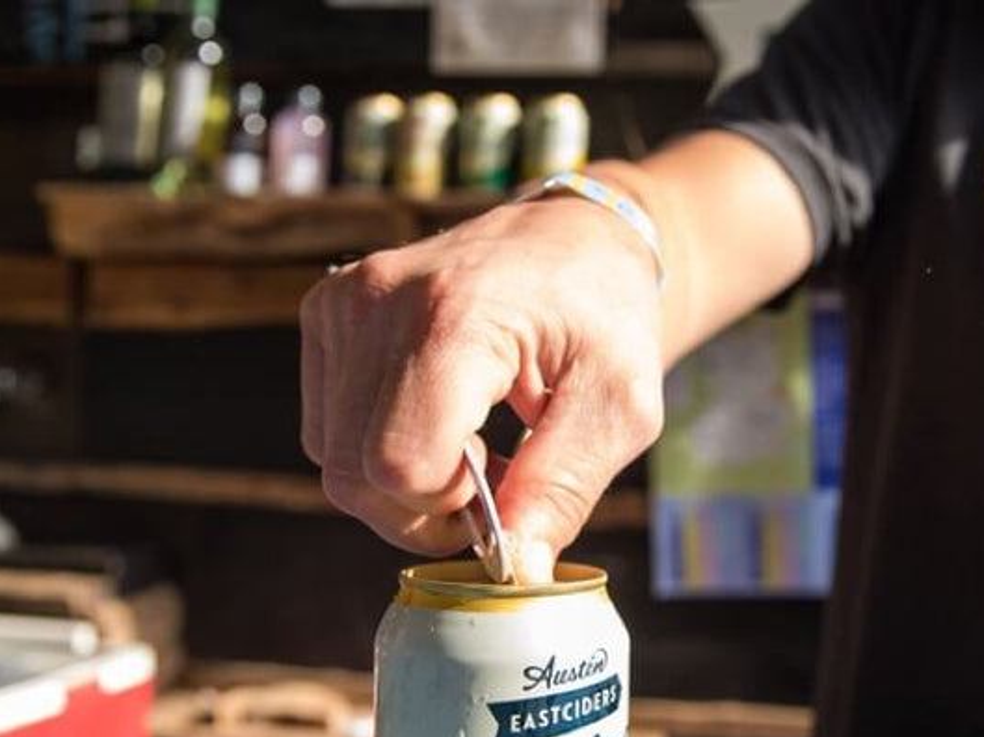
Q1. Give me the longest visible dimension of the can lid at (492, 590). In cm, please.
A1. 5.5 cm

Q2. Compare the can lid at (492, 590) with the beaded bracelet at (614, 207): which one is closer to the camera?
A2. the can lid

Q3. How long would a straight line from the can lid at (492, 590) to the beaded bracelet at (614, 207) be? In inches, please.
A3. 7.1 in

